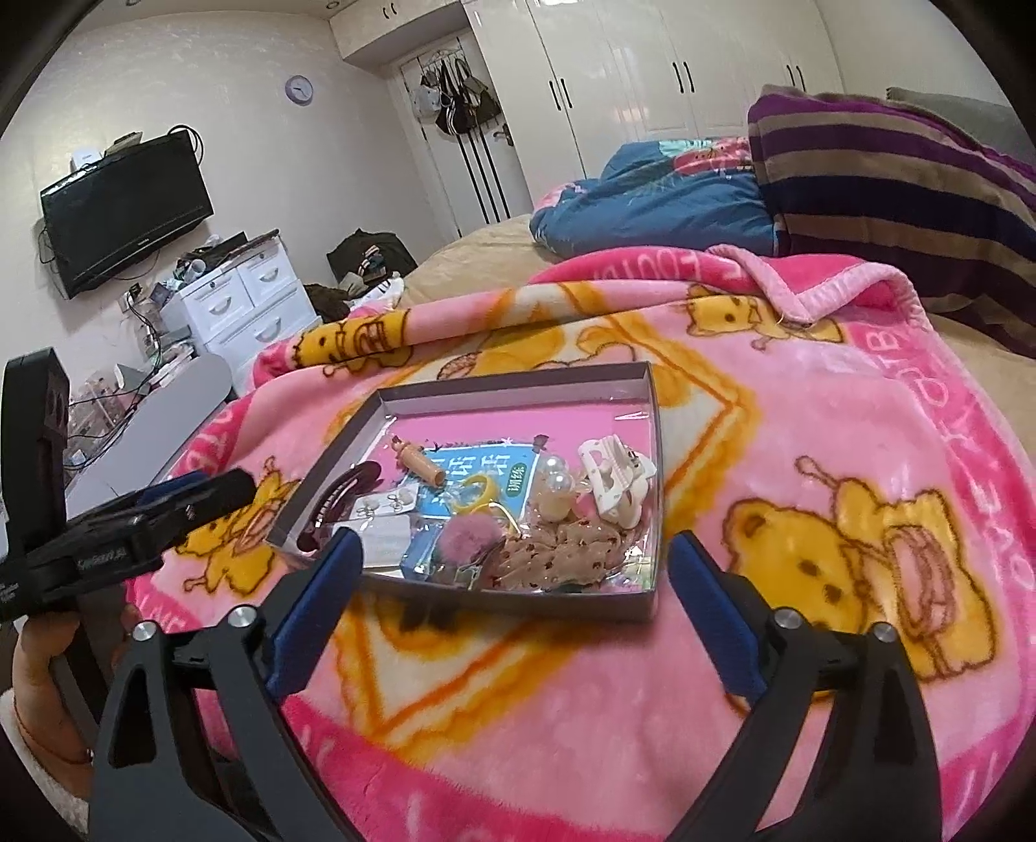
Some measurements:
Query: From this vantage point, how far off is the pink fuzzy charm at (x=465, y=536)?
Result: 227mm
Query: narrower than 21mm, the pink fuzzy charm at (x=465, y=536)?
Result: no
